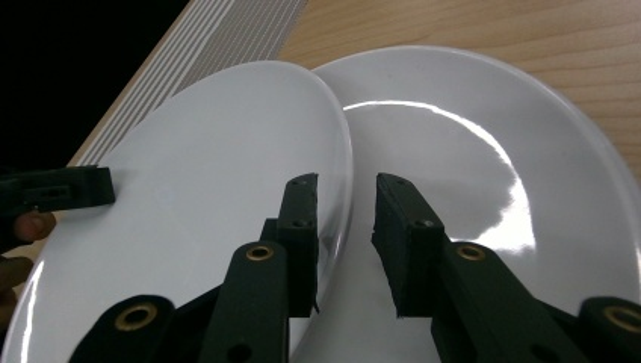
(1) What is the true 3D distance from the surface at <407, 59> to the surface at <194, 229>? (Unit: centimetres)
Solution: Roughly 14.5 cm.
(2) How far do you reckon the surface at <198, 50> is from the surface at <489, 20>? (Unit: centimetres)
Solution: roughly 32.6 cm
(3) Measure the straight-line distance from the surface at <395, 144> to the surface at <156, 339>. (Unit: centimetres)
Solution: Approximately 12.5 cm.
